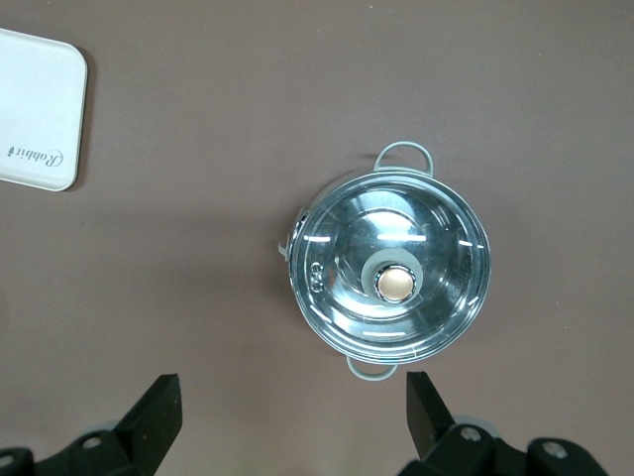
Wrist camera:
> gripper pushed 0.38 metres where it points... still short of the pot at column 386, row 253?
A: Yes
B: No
B
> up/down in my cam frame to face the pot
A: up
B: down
A
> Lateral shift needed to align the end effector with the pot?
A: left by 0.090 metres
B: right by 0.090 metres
B
